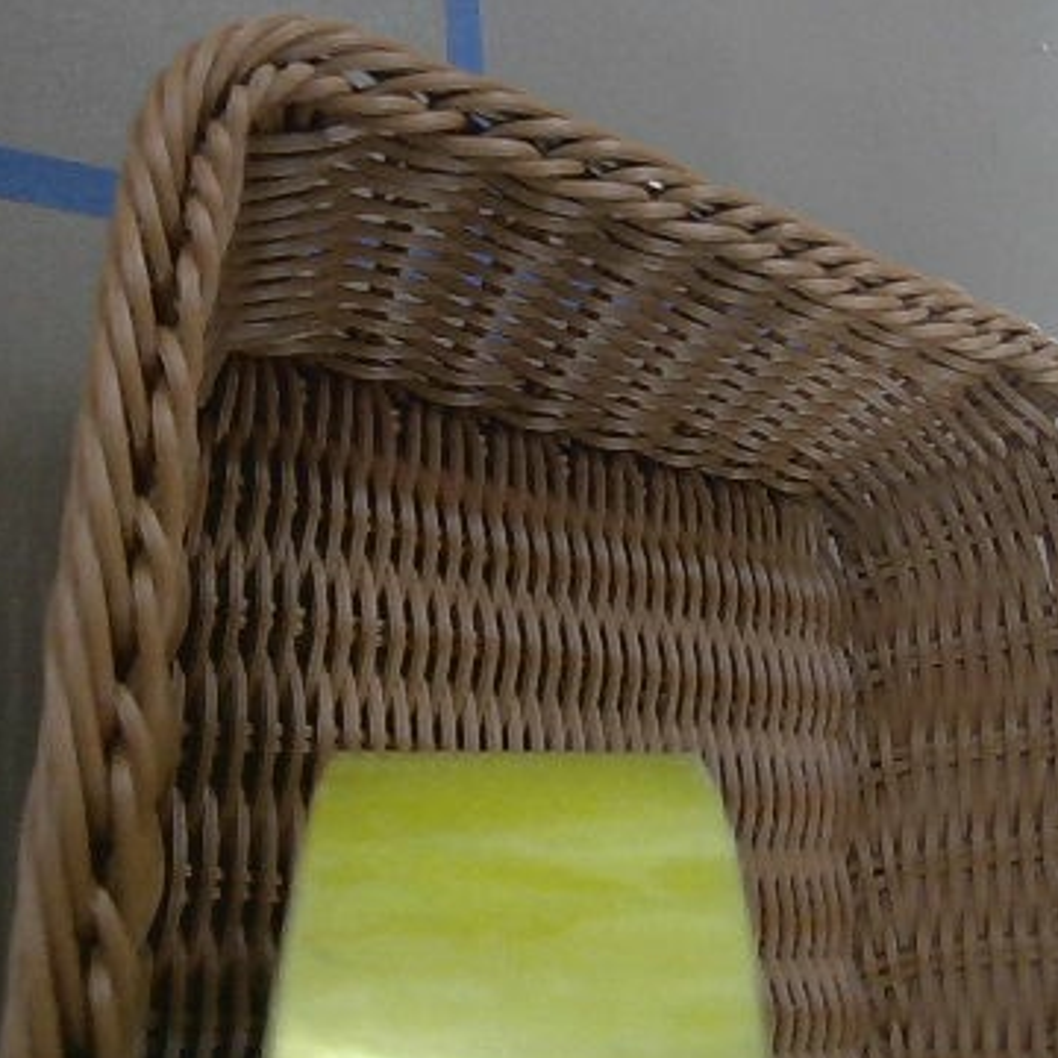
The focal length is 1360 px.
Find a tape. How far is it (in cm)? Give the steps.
Pixel: (521, 938)
Opposite edges: (280, 947), (756, 947)
Size in pixels = 756 - 280 = 476 px
Real size: about 5.8 cm
Distance from the camera = focal length * real size / size in pixels = 1360 * 5.8 / 476 = 16.6 cm
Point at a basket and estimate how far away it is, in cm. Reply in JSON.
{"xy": [445, 260], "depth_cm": 24.5}
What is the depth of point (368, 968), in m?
0.161
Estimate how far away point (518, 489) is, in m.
0.281
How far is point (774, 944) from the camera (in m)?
0.294
